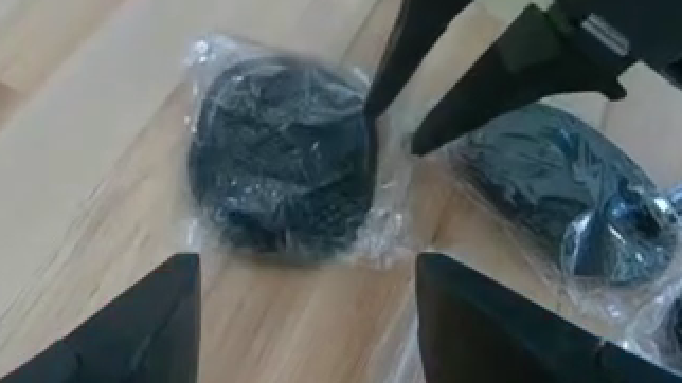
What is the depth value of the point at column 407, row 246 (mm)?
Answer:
273 millimeters
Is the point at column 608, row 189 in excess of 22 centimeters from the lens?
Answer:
Yes
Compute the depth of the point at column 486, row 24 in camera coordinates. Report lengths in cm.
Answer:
35.7 centimeters
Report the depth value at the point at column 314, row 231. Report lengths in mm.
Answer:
255 millimeters
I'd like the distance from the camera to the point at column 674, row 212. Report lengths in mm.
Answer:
301 millimeters
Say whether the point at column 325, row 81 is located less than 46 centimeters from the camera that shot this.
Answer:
Yes
